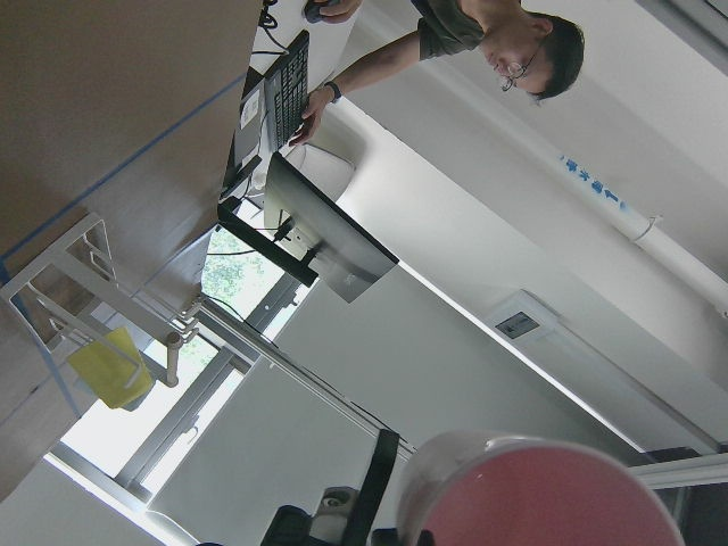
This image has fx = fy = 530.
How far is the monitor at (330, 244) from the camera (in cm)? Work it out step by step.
Actual size ≈ 31.4 cm
Opposite edges: (265, 185), (373, 282)
Size in pixels = sqrt((373 - 265)^2 + (282 - 185)^2) = 145 px
Depth = focal length * actual size / size in pixels = 530 * 31.4 / 145 = 114.8 cm
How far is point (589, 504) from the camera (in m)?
0.21
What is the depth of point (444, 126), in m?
2.41
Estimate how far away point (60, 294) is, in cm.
67.6
